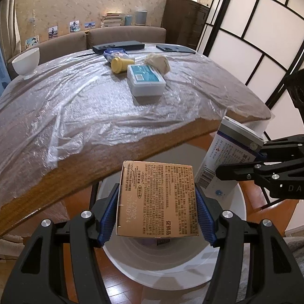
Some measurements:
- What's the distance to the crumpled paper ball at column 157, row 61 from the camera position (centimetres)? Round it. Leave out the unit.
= 22
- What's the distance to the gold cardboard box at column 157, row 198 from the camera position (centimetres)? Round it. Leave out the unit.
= 9
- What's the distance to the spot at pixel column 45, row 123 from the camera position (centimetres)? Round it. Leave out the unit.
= 16
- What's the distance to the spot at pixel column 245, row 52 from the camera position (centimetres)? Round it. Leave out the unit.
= 71
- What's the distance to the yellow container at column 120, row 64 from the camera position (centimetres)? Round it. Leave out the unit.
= 23
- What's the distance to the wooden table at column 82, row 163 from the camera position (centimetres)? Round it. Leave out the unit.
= 14
